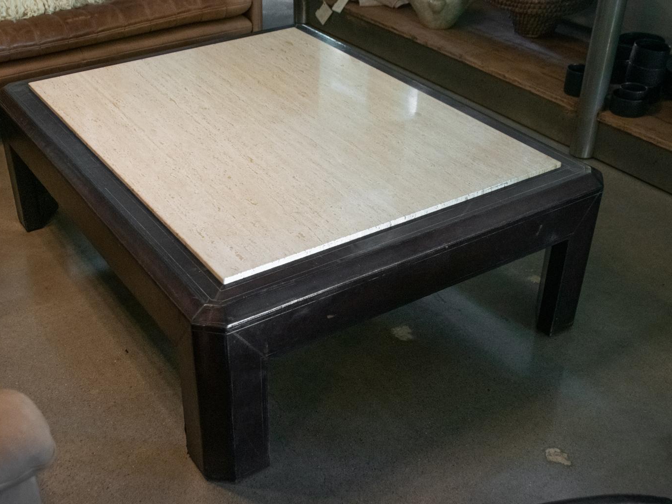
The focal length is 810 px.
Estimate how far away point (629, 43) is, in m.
2.396
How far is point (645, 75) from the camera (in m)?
2.266
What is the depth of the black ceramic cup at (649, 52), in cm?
226.2
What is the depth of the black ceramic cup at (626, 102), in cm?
222.1
